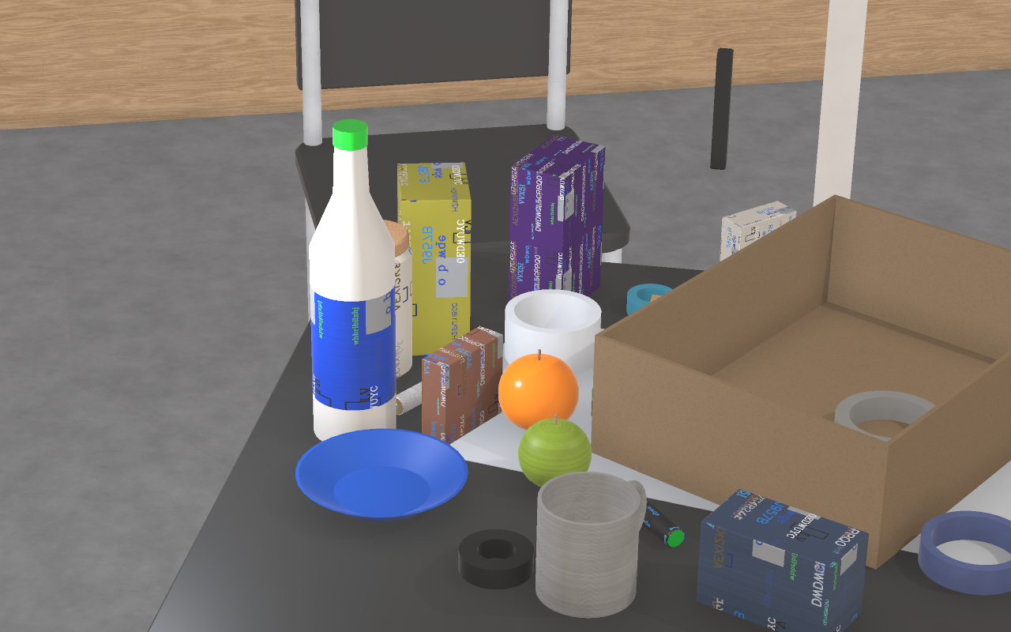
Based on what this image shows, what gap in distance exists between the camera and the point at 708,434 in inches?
81.32

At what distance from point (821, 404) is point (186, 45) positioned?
9.306 ft

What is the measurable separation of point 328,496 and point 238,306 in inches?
83.26

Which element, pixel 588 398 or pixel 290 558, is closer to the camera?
pixel 290 558

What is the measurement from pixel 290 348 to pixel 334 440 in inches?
74.88

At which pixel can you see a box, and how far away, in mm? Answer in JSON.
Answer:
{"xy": [780, 566], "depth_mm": 1888}

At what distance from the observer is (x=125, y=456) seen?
3.699 meters

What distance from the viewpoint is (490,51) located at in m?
3.631

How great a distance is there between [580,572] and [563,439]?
0.628 ft

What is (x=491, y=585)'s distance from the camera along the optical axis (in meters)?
1.963

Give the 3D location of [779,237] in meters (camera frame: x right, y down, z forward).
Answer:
(0.266, -0.076, 2.315)

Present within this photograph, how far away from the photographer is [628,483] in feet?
6.391

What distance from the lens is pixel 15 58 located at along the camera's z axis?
15.696ft

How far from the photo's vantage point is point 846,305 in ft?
7.949

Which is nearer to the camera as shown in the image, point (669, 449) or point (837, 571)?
point (837, 571)

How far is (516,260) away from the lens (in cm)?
238.8

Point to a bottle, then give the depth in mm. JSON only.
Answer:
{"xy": [352, 299], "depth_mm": 2096}

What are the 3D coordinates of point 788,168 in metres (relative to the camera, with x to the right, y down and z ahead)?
(0.562, -0.293, 4.731)
